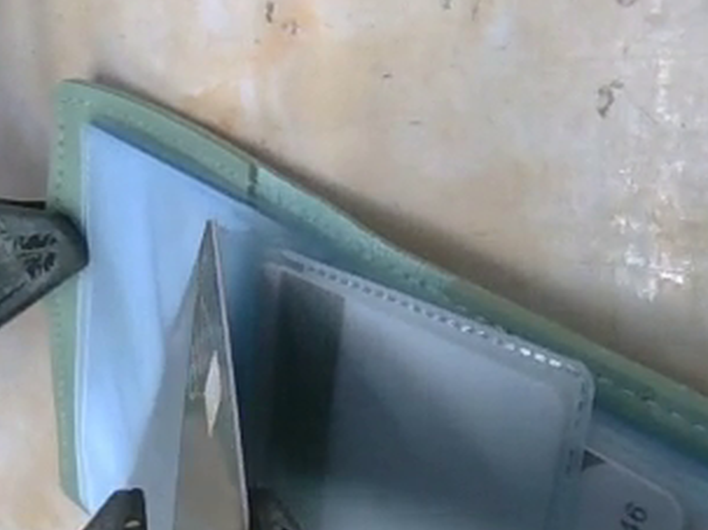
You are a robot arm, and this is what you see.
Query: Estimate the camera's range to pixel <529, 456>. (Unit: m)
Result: 0.134 m from the camera.
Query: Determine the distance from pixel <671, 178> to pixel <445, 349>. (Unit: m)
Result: Straight line: 0.038 m.
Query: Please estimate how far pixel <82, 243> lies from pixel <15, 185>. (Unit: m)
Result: About 0.044 m apart.
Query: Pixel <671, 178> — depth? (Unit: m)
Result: Roughly 0.119 m.
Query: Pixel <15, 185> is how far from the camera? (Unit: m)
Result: 0.236 m.
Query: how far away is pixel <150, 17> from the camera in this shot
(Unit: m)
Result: About 0.186 m.
